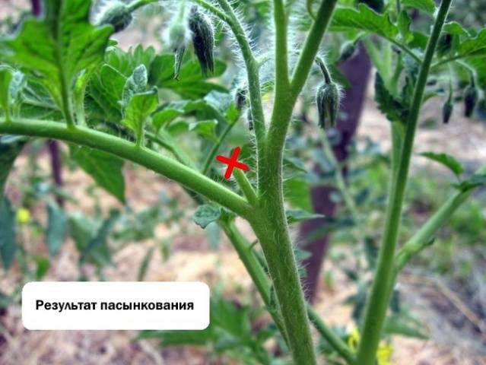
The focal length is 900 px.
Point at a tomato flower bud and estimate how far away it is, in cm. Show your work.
Position in the image: (202, 39)
Opposite edges: (195, 6), (208, 73)
Size in the image = √((208 - 195)² + (73 - 6)²) = 68 px
Physical size ≈ 1.7 cm
Distance = focal length × physical size / size in the image = 900 × 1.7 / 68 = 22.5 cm
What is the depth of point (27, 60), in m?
0.197
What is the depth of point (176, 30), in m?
0.209
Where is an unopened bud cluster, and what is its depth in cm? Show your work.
Position in the image: (328, 99)
Opposite edges: (322, 61), (328, 128)
Size in the image = √((328 - 322)² + (128 - 61)²) = 67 px
Physical size ≈ 1.8 cm
Distance = focal length × physical size / size in the image = 900 × 1.8 / 67 = 24.2 cm
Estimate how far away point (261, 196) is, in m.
0.228
